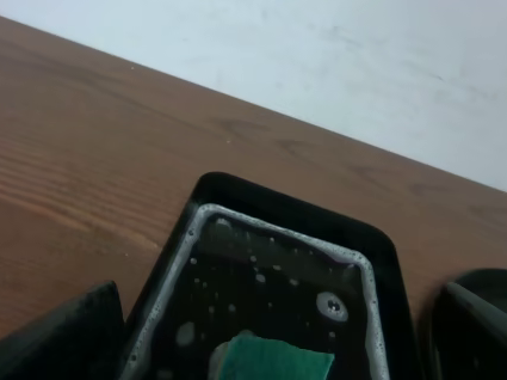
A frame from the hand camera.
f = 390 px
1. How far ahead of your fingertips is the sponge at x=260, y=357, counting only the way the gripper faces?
83 mm.
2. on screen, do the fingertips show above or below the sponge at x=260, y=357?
Above.
